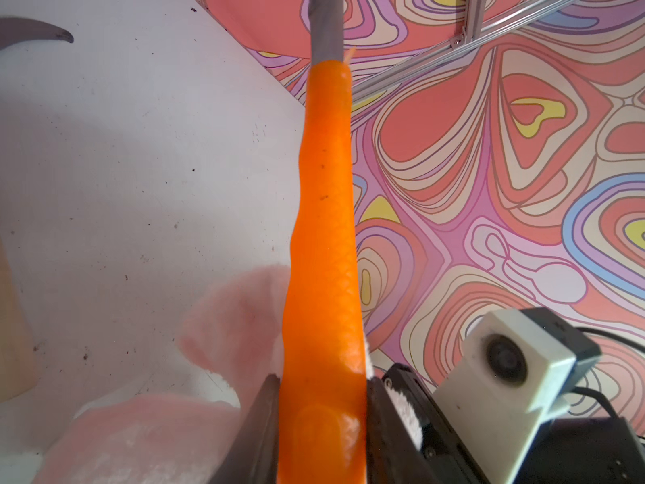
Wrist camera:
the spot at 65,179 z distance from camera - 0.218 m.
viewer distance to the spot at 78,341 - 0.207 m.
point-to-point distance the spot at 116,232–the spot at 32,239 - 0.057 m.
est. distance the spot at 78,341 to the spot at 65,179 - 0.123 m.
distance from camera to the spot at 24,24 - 0.211 m.
